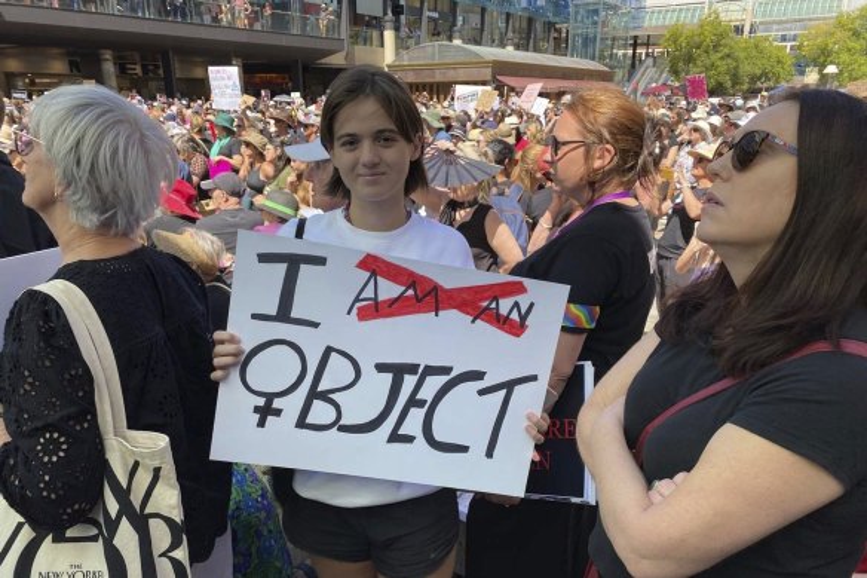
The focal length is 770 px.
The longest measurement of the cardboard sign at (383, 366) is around 0.5 m.
